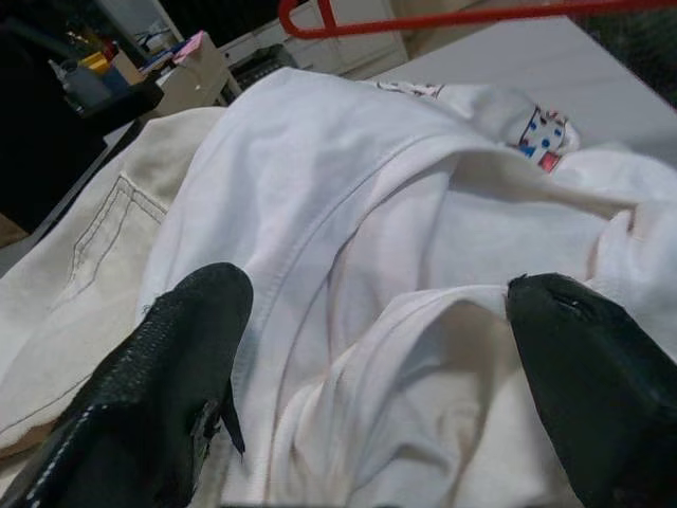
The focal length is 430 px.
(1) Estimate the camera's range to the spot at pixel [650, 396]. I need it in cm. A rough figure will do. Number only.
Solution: 6
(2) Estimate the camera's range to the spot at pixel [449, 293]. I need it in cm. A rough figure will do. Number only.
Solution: 10
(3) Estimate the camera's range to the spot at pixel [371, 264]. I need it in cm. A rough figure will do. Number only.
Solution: 13
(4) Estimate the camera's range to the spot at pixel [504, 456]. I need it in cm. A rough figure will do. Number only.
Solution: 9
